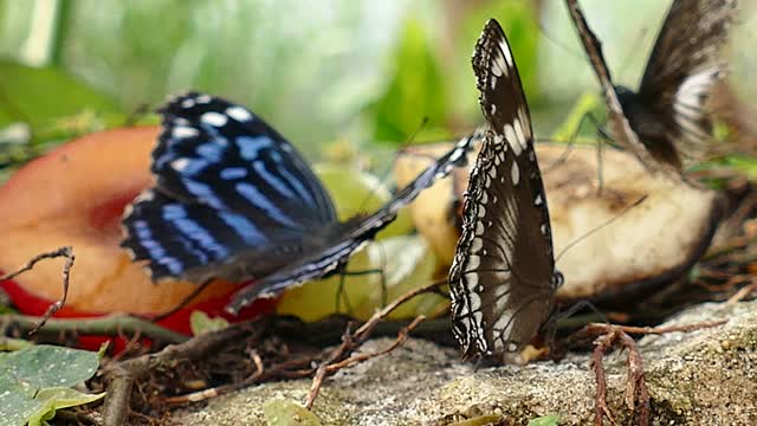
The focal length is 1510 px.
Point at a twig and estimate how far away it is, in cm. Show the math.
Pixel: (308, 361)
Endpoints: (163, 401), (442, 283)
Apparent size = √((442 - 163)² + (401 - 283)²) = 303 px
Physical size ≈ 5.6 cm
Distance = focal length × physical size / apparent size = 1510 × 5.6 / 303 = 27.9 cm
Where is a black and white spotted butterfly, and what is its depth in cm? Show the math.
Pixel: (245, 205)
Endpoints: (138, 195), (463, 162)
Apparent size = √((463 - 138)² + (195 - 162)²) = 327 px
Physical size ≈ 6.7 cm
Distance = focal length × physical size / apparent size = 1510 × 6.7 / 327 = 30.9 cm
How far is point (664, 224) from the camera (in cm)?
30.8
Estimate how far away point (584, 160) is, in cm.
33.2
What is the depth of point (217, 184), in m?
0.315
